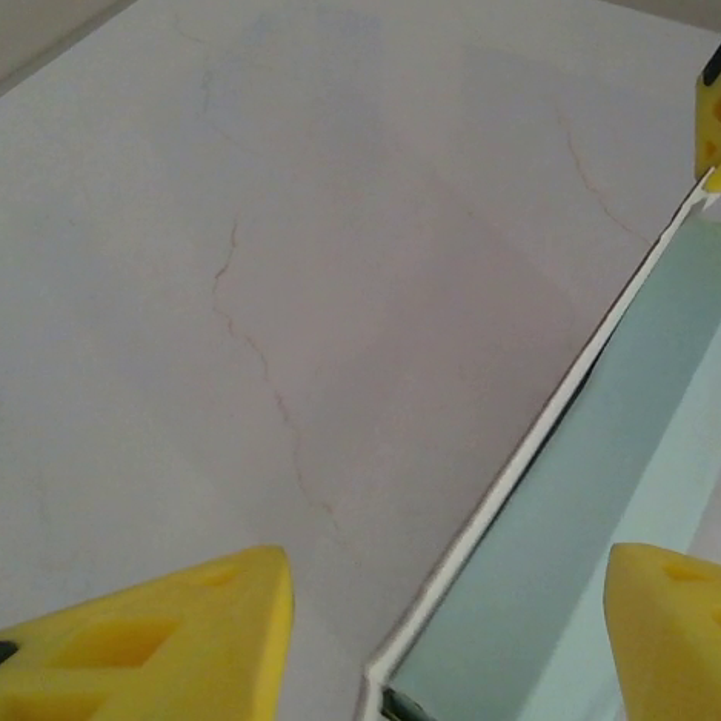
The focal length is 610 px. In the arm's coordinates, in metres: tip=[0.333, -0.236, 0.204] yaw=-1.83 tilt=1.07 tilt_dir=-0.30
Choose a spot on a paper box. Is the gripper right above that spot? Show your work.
Paper box: pixel (638, 475)
Where the gripper would land: (434, 639)
Offset right in the image ≈ 0.055 m
Offset up in the image ≈ 0.042 m
Image right, in the arm's axes = (cos(yaw), sin(yaw)) = (cos(-1.83), sin(-1.83)) = (-0.256, -0.967)
Image up, in the arm's axes = (-sin(yaw), cos(yaw)) = (0.967, -0.256)
Move = offset right · image right + offset up · image up = 0.055 · (-0.256, -0.967) + 0.042 · (0.967, -0.256) = (0.027, -0.064) m
Goal = tip + move = (0.333, -0.236) + (0.027, -0.064) = (0.360, -0.300) m
Distance to move = √(0.027² + (-0.064)²) = 0.069 m
Lined up (within 0.02 m)? 0.069 ≥ 0.02, so no
